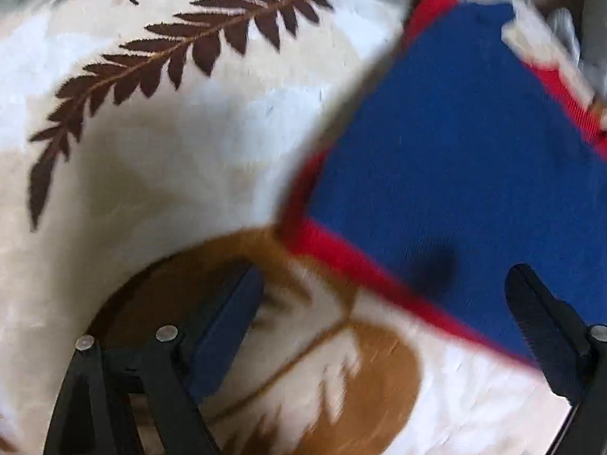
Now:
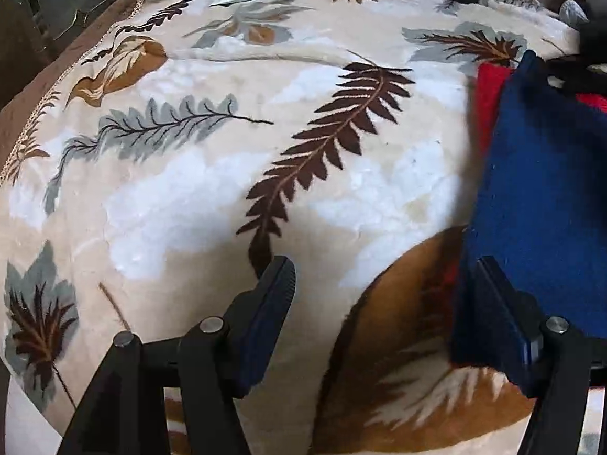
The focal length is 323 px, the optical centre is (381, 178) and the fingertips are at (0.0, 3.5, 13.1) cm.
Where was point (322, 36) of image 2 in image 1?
out of view
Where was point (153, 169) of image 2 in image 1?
[3, 32]
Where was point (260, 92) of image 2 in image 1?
out of view
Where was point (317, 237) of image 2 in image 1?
[103, 179]
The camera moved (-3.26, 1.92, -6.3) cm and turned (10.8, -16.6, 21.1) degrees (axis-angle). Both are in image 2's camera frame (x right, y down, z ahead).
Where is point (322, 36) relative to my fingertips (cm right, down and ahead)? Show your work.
Match in image 1: out of view, so can't triangulate
Estimated depth ≈ 30.9 cm
Right of the camera ≈ -6.1 cm
Down from the camera ≈ -14.7 cm
From the fingertips = (right, down, depth) - fingertips = (-6.1, -14.7, 30.9) - (0.0, 3.5, 13.1) = (-6.1, -18.2, 17.8) cm
Is that point where the fingertips would close? no
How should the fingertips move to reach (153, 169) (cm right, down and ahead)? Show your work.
Match in image 1: (3, 32)
Lens distortion: large, but it has little effect on this depth
With the camera's turn undone = (3, 32) rotated by (-10.8, 16.6, -21.1) degrees = (167, 216)
Shift in y = 216 - 169 = 47 px
Pixels from centre = 216 - 178 = 38 px
Depth = (focal length * move down - pixels from centre * move ahead) / shift = (323 * 1.92 - 38 * (-6.3)) / 47 = (620.16 - (-239.4)) / 47 = 859.56 / 47 = 18.3 cm
Right of the camera ≈ -15.9 cm
Down from the camera ≈ -0.6 cm
From the fingertips = (right, down, depth) - fingertips = (-15.9, -0.6, 18.3) - (0.0, 3.5, 13.1) = (-15.9, -4.1, 5.2) cm
Is that point where the fingertips would close? no
